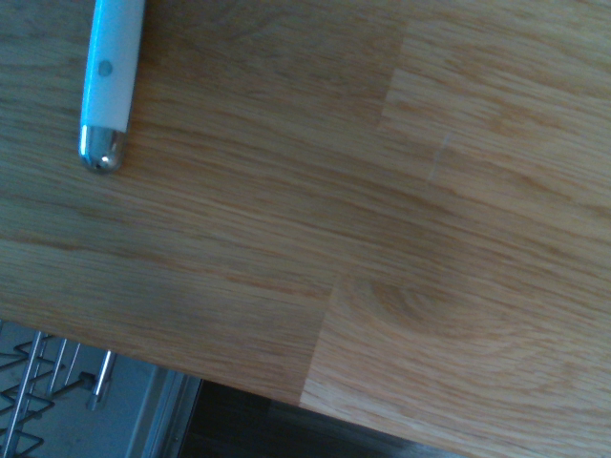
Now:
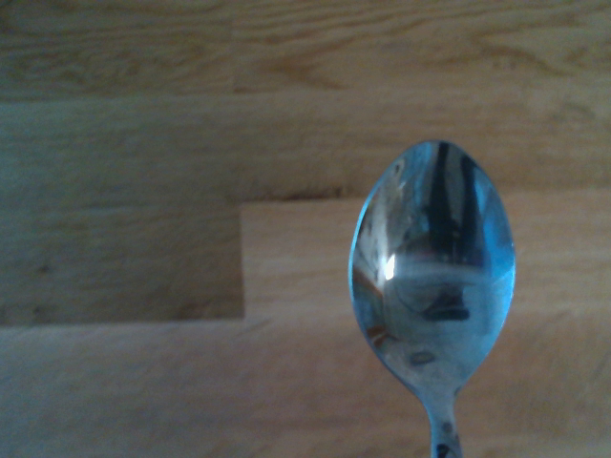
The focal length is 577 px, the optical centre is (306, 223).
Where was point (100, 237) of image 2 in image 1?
out of view
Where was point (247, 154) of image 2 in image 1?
out of view
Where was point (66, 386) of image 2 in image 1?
out of view
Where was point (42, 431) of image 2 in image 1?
out of view
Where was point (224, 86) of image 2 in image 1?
out of view
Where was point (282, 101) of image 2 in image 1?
out of view
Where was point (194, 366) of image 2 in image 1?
out of view
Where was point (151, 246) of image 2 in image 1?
out of view
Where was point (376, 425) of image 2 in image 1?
out of view
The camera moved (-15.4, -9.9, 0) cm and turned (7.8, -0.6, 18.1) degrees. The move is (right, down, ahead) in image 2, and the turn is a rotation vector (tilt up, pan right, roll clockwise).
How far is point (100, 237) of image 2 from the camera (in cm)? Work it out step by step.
Match in image 1: out of view, so can't triangulate
Depth by eye ≈ 22.7 cm
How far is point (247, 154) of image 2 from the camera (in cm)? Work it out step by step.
Match in image 1: out of view, so can't triangulate
Depth by eye ≈ 22.9 cm
